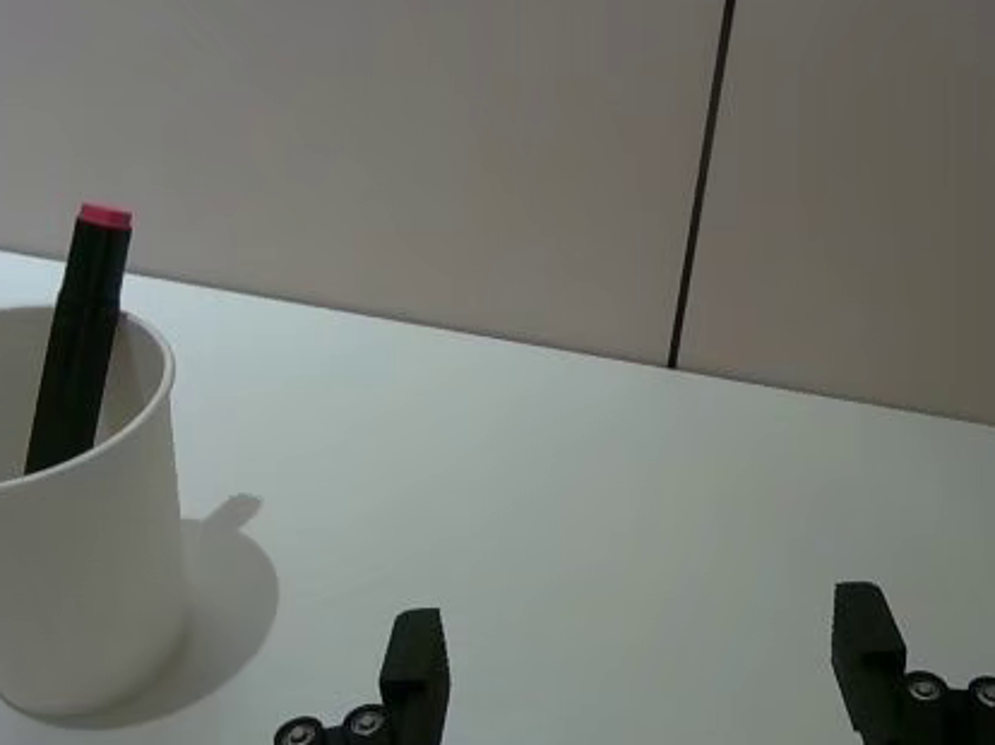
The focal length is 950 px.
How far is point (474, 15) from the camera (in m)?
0.402
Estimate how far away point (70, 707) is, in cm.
30.7
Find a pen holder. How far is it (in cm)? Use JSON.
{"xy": [49, 568], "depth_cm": 26.3}
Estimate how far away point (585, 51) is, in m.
0.403
